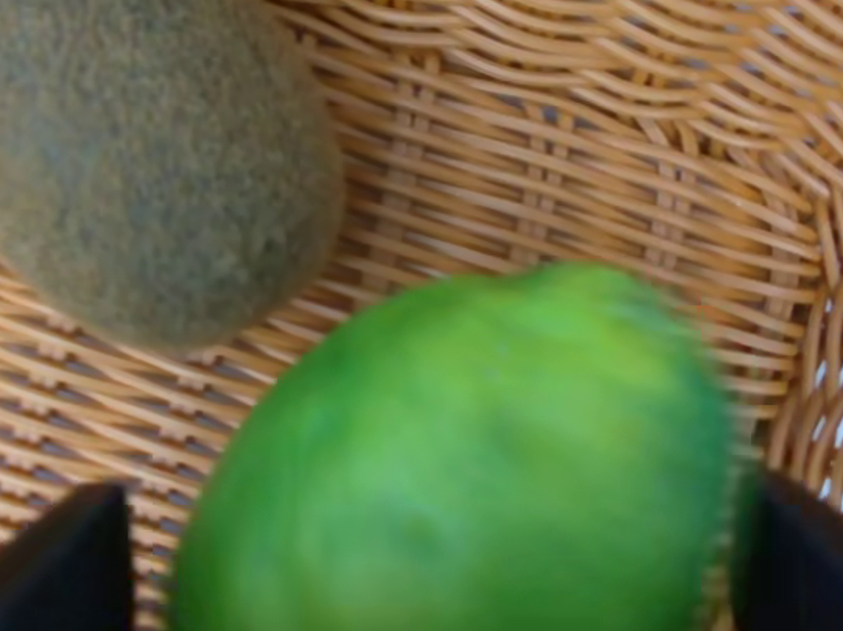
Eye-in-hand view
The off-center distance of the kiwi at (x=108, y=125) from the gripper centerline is 1.7 inches to the left.
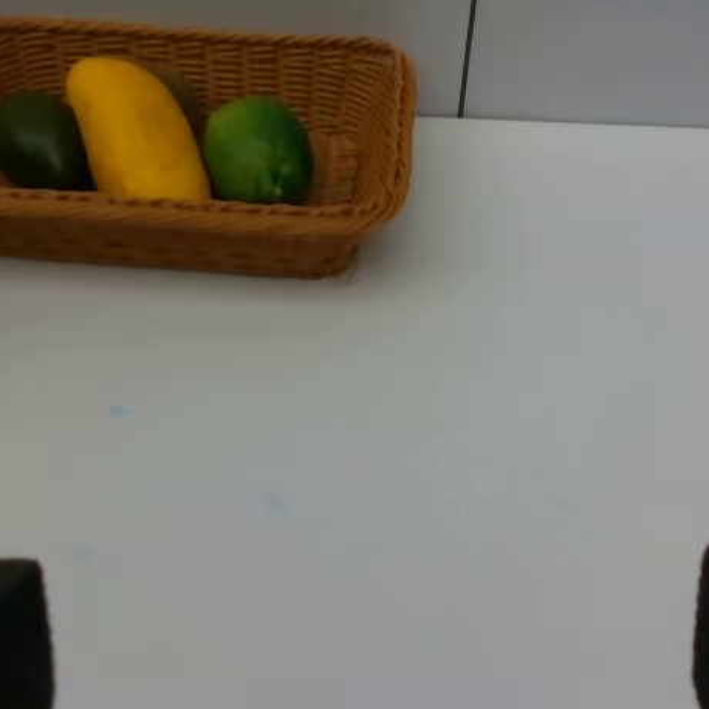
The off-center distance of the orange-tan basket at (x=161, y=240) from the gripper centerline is 4.0 inches to the left.
